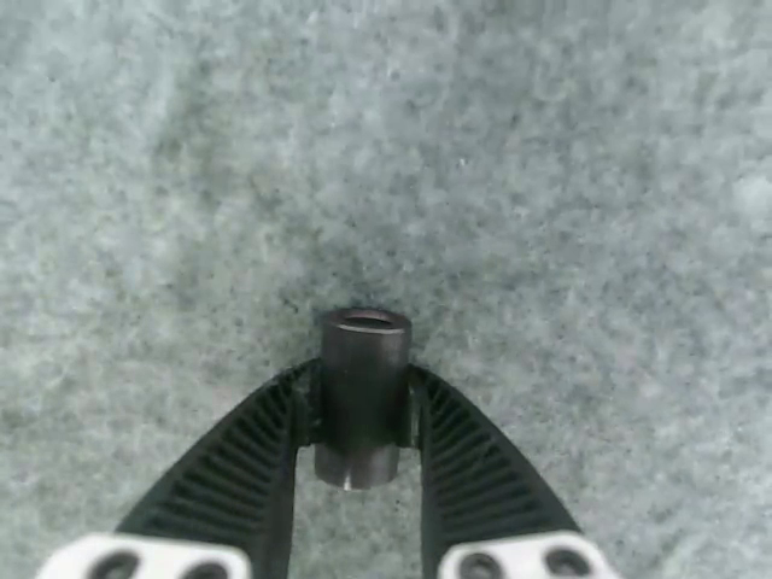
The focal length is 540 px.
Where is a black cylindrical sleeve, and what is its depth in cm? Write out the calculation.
Position in the image: (363, 350)
Opposite edges: (360, 488), (369, 307)
Apparent size = √((369 - 360)² + (488 - 307)²) = 181 px
Actual size ≈ 3.7 cm
Distance = focal length · actual size / apparent size = 540 · 3.7 / 181 = 11.0 cm
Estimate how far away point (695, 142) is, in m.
0.112
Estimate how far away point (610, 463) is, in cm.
12.5
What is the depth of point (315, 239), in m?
0.114
